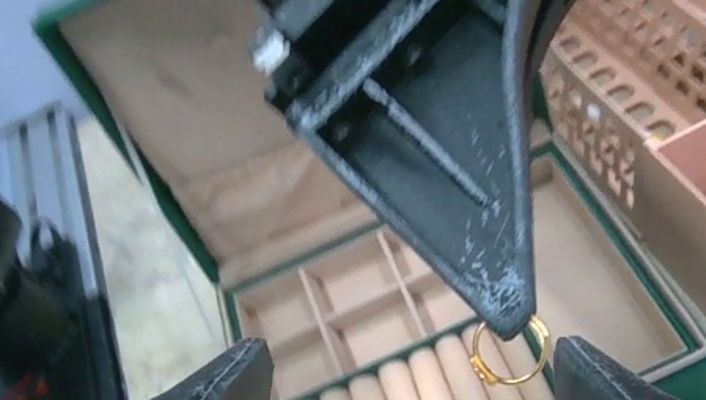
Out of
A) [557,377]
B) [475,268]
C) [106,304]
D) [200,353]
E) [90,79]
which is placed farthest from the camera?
[106,304]

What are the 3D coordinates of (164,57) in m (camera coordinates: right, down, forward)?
(-0.093, -0.070, 0.363)

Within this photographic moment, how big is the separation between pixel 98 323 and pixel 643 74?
1.419ft

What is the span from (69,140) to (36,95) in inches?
2.74

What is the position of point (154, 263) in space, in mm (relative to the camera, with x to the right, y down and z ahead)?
(-151, 50, 538)

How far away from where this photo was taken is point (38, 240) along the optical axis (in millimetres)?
575

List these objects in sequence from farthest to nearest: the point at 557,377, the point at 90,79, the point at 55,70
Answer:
1. the point at 55,70
2. the point at 90,79
3. the point at 557,377

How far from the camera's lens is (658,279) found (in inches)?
12.72

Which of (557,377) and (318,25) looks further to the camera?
(318,25)

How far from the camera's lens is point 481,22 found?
0.644 ft

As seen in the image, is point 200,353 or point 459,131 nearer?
point 459,131

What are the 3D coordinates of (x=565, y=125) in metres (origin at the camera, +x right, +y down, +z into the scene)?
(0.140, -0.049, 0.447)

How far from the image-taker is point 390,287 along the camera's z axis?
382 mm

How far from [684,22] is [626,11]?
7.3 cm

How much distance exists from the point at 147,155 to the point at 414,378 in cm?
18.7

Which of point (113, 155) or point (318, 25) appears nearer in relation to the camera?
point (318, 25)

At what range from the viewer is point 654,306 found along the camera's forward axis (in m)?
0.320

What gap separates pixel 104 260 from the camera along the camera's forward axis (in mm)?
559

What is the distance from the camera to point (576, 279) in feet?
1.190

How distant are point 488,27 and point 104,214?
0.474 metres

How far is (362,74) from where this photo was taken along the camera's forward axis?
0.190 meters

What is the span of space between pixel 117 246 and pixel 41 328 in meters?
0.107

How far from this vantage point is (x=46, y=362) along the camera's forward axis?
47.9 cm
